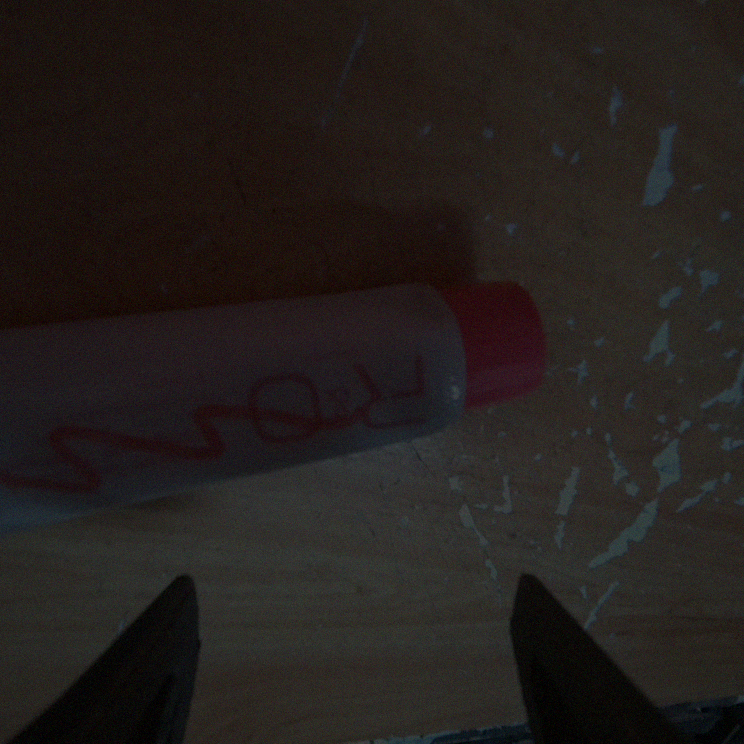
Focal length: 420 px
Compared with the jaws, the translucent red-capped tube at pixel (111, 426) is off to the left.
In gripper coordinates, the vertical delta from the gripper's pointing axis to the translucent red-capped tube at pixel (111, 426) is 1.8 in up.
